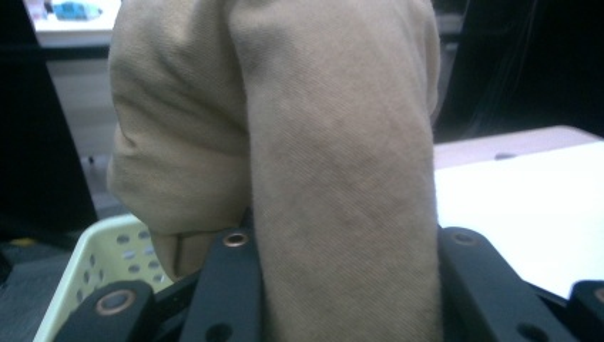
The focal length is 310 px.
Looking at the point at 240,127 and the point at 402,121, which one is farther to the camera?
the point at 240,127

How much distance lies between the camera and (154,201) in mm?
97

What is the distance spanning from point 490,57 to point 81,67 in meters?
1.626

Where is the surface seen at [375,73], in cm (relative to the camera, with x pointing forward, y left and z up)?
(6.3, -1.5, 2.0)

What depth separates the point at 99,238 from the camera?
0.739 ft

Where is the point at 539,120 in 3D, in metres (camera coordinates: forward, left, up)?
(1.230, -0.950, 0.204)

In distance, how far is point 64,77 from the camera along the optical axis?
111.2 centimetres

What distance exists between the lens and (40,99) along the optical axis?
2.717ft

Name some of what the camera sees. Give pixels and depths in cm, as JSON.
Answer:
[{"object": "tan cloth", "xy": [299, 143], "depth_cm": 6.1}]

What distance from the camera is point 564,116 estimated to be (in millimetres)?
1143

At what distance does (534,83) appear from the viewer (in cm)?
121.0

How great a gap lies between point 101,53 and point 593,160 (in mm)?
1103

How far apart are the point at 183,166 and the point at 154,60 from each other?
0.031 metres

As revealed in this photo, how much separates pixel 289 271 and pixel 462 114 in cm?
168.7

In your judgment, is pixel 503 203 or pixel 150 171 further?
pixel 503 203

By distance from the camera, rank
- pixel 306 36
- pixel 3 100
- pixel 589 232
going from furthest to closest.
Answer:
pixel 3 100, pixel 589 232, pixel 306 36

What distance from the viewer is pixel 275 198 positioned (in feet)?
0.211

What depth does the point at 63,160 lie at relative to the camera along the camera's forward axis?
0.918 metres
